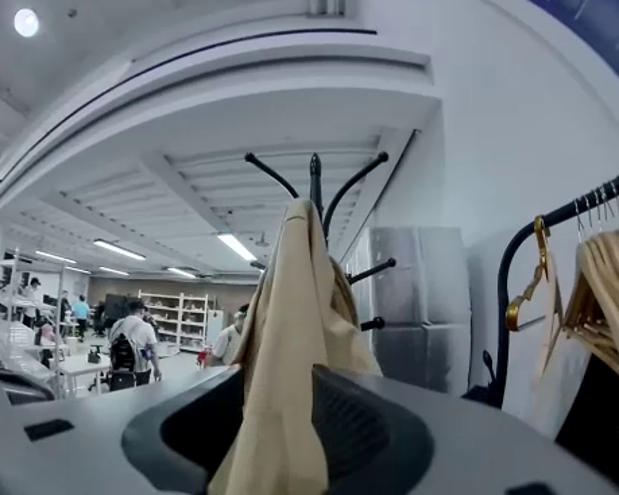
what's the real distance the point at (437, 176) to the point at (407, 154)
In meters, please. Digits only.

0.4

Which one is closer to the lens, the point at (410, 213) or the point at (113, 312), in this image?

point at (410, 213)

Tell me the distance from the camera to the point at (173, 331). In meters, please. Digits only.

4.5

Is it the case that the point at (407, 154) is closer to the camera than the point at (205, 201)? (Y/N)

Y

Could you check if the point at (437, 176) is closer to the camera than 0.47 m? (Y/N)

N

What's the distance to the point at (467, 223) from the camera position in meters? Digits only.

0.8

Quick check: how far is the point at (173, 331) from the point at (113, 312) in meters? Digits only.

1.8

